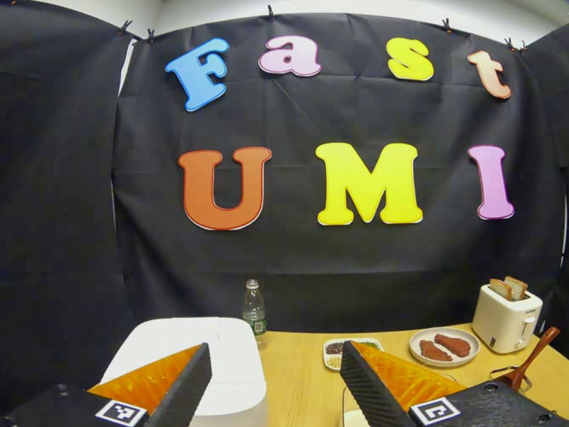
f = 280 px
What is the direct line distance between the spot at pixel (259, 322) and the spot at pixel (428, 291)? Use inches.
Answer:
22.1 in
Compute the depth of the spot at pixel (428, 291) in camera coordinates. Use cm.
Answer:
77.8 cm
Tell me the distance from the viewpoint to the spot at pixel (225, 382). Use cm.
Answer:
27.7 cm
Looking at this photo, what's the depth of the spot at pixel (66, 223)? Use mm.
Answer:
653 mm
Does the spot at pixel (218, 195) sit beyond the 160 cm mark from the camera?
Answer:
Nope
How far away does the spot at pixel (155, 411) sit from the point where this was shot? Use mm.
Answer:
65 mm
